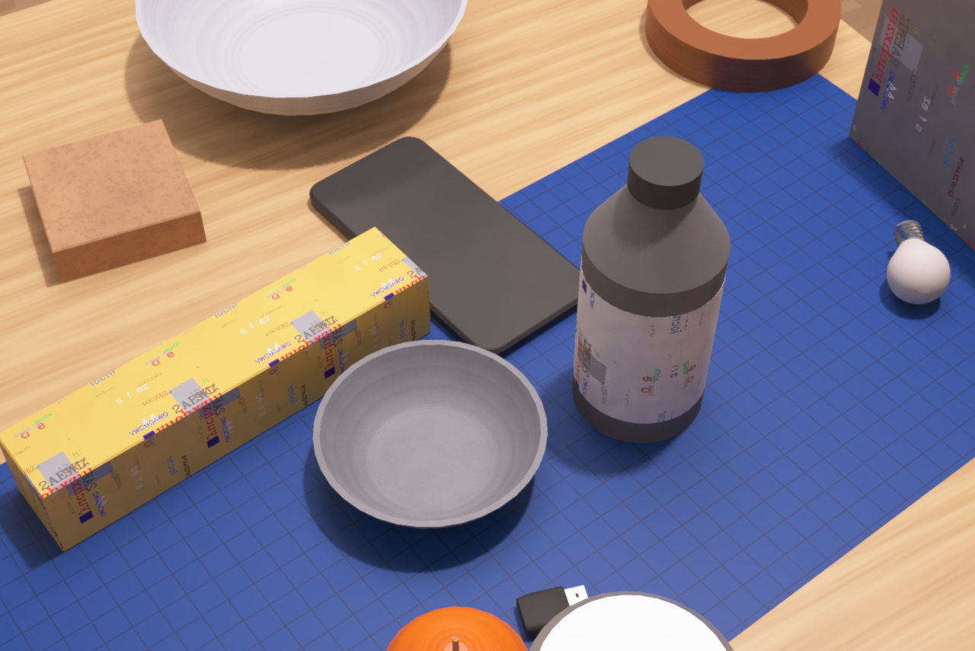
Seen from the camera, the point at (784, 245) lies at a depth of 74.2 cm.
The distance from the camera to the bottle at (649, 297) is 58.1 cm.
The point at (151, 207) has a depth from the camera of 72.8 cm.
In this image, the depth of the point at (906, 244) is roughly 70.8 cm.
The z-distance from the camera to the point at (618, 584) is 60.6 cm.
